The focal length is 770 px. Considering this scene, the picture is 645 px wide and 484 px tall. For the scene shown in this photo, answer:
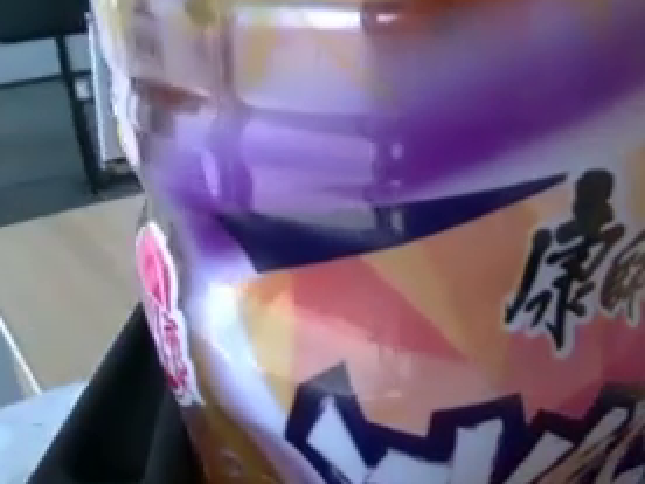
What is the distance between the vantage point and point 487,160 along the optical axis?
0.195 feet

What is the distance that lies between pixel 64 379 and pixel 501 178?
0.588 metres

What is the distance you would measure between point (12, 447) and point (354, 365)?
14.70 inches

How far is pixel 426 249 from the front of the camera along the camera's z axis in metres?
0.062

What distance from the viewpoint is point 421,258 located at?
0.206ft

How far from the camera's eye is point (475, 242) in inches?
2.45

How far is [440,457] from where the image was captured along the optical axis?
7.0 cm

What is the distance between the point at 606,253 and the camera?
0.065 m

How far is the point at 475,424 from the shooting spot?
0.069 meters

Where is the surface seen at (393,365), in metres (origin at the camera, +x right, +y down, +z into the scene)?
(0.006, 0.011, 0.067)

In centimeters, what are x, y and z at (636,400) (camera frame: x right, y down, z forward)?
(3.1, 1.6, 7.4)

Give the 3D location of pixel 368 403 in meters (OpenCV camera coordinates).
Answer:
(0.004, 0.015, 0.069)

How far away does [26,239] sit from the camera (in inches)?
38.15

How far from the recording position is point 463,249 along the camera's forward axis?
0.063 m
